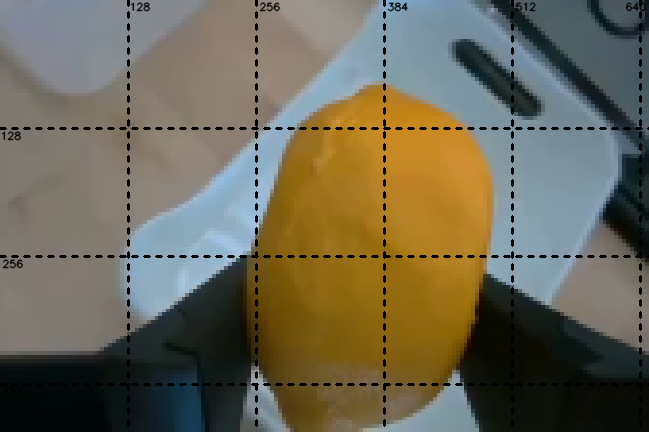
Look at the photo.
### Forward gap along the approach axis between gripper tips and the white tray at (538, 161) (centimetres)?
Approx. 12.7 centimeters.

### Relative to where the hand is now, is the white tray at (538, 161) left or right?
I'd say right.

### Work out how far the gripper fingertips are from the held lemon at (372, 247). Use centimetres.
I'd put it at 3.8 centimeters.

